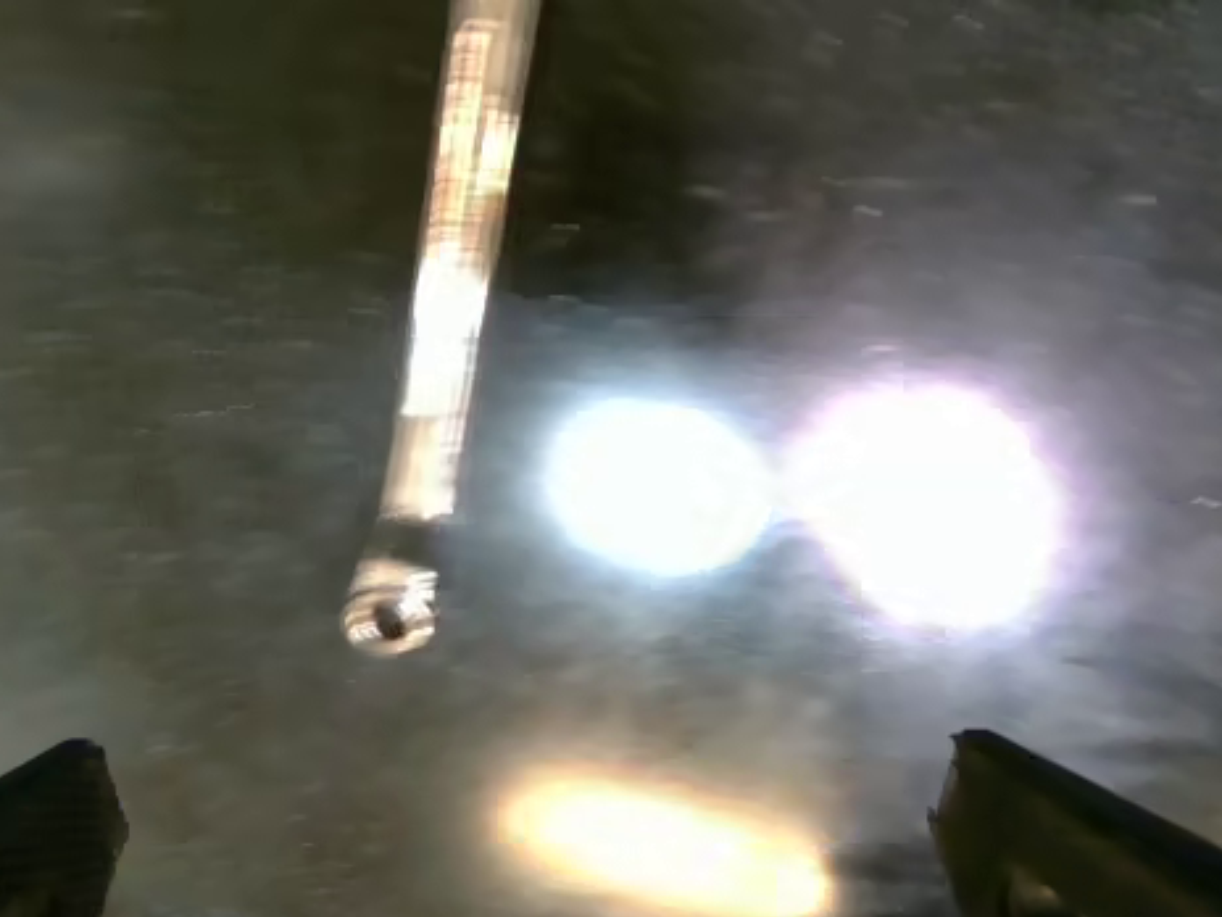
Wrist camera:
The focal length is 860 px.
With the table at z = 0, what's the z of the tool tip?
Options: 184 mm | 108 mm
108 mm
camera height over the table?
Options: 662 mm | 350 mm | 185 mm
185 mm
